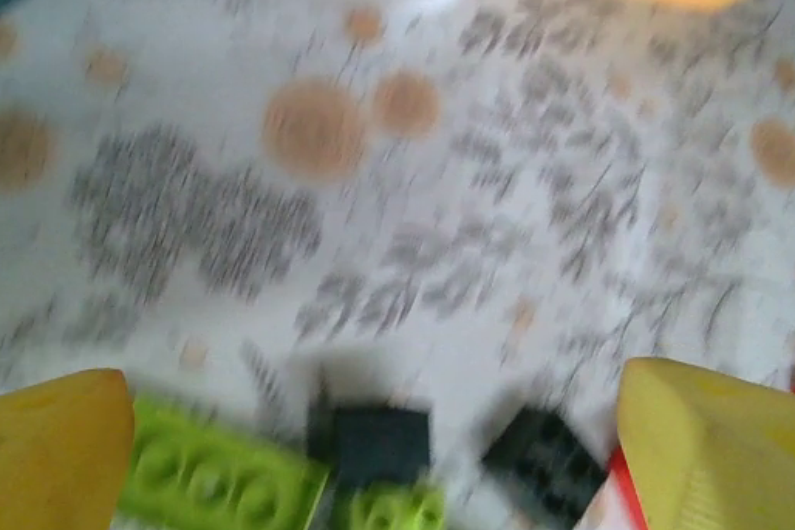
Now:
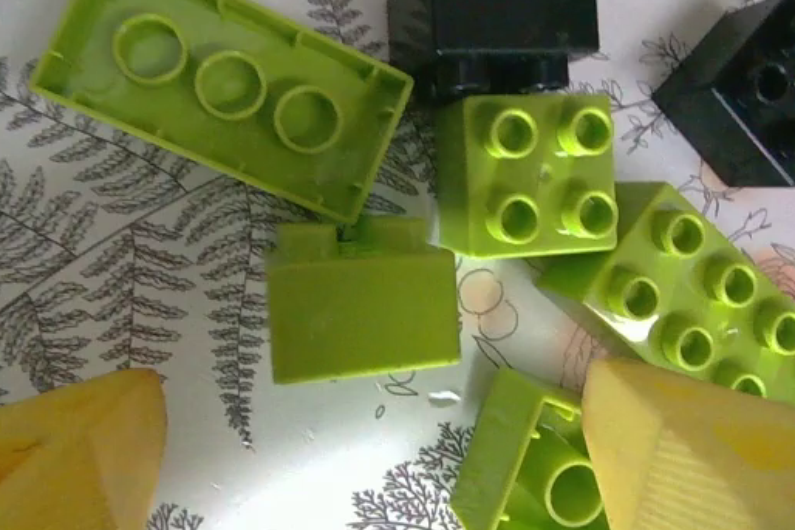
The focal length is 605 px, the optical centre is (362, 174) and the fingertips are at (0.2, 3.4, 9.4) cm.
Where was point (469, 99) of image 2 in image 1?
[355, 497]
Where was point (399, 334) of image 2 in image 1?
out of view
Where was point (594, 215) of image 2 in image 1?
out of view
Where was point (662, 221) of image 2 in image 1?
out of view
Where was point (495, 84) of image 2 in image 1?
[374, 483]
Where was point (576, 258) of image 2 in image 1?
out of view
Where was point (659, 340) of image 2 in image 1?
out of view
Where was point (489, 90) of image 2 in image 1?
[368, 487]
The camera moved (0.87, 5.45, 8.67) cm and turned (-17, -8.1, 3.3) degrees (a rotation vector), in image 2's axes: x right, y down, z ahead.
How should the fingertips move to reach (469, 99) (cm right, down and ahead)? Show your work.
Match in image 1: (355, 497)
Lens distortion: small
Corrected for the turn = (355, 497) rotated by (17, 8.1, -3.3) degrees = (450, 292)
Disparity in y = 292 - 99 = 193 px
Pixels from centre = 292 - 174 = 118 px
Depth = (focal length × move down - pixels from centre × move ahead) / disparity = (605 × 5.45 - 118 × 8.67) / 193 = (3297.25 - 1023.06) / 193 = 2274.19 / 193 = 11.8 cm
Right of the camera = (x - centre x) × depth / focal length = (469 - 362) × 11.8 / 605 = 2.1 cm
Down from the camera = (y - centre y) × depth / focal length = (99 - 174) × 11.8 / 605 = -1.5 cm
From the fingertips = (right, down, depth) - fingertips = (2.1, -1.5, 11.8) - (0.2, 3.4, 9.4) = (1.9, -4.9, 2.4) cm
Between the fingers? no
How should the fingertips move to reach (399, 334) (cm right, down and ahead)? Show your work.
Match in image 1: out of view, so can't triangulate
Depth ≈ 9.9 cm
Right of the camera = (x - centre x) × depth / focal length = (399 - 362) × 9.9 / 605 = 0.6 cm
Down from the camera = (y - centre y) × depth / focal length = (334 - 174) × 9.9 / 605 = 2.6 cm
From the fingertips = (right, down, depth) - fingertips = (0.6, 2.6, 9.9) - (0.2, 3.4, 9.4) = (0.4, -0.8, 0.5) cm
Between the fingers? maybe
